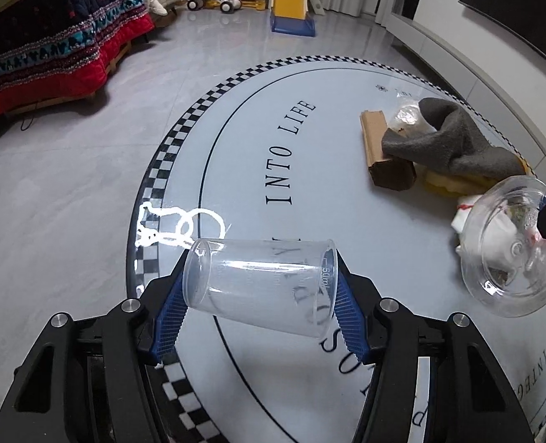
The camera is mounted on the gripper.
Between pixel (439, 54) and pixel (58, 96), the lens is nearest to pixel (58, 96).
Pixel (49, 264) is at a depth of 0.53 m.
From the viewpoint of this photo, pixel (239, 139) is 0.27 m away.
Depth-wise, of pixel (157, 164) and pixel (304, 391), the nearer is pixel (304, 391).
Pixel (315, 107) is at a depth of 0.33 m.
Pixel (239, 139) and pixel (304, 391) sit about 0.25 m from each other.
